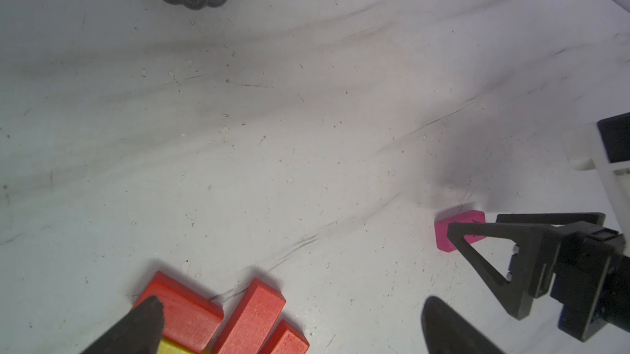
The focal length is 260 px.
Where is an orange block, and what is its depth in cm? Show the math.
Location: (251, 322)
Endpoints: (230, 317), (266, 337)
Apparent size = √((266 - 230)² + (337 - 317)²) = 41 px
Physical size ≈ 3.3 cm
Distance = focal length · physical size / apparent size = 260 · 3.3 / 41 = 20.9 cm
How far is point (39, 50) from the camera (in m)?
0.174
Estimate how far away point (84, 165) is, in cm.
18.3
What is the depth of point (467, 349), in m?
0.073
